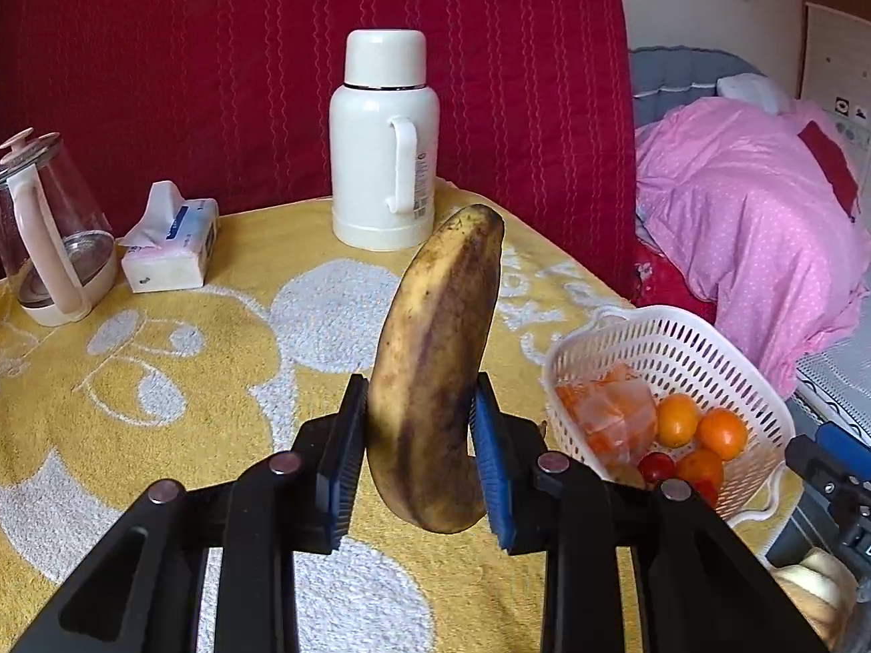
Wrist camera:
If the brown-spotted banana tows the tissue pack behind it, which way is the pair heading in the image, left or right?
Right
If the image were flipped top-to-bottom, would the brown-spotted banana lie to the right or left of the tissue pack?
Right
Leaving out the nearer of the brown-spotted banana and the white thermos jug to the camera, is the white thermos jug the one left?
Yes
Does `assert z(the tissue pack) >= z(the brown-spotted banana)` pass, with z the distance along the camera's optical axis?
Yes
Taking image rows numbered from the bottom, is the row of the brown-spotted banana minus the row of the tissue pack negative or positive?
Negative
